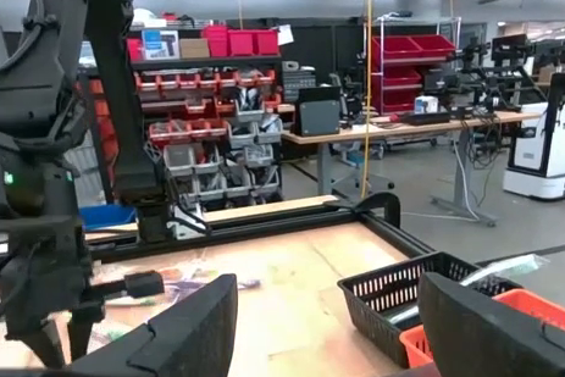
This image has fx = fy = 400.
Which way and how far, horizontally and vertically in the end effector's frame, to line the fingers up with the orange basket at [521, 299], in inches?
8.3 in right and 5.7 in down

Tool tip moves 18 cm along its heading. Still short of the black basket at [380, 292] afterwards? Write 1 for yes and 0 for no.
1

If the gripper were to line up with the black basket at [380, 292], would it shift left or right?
right

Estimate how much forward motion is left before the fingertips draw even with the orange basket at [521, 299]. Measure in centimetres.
22.8 cm

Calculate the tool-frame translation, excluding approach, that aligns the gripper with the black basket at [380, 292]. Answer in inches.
3.6 in right and 6.9 in down

